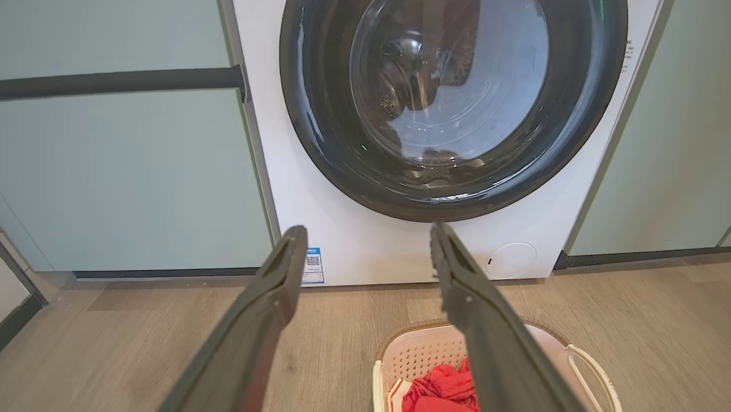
How long would a straight line from the surface at (60, 365) to the basket at (417, 356) be? Reply in plain English.
About 70.1 cm, straight-line.
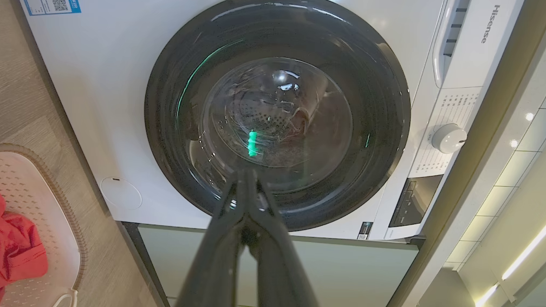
How long would a straight line from the white dial at (448, 137) to the surface at (412, 63) be? Reply in plain English.
About 16.2 cm, straight-line.
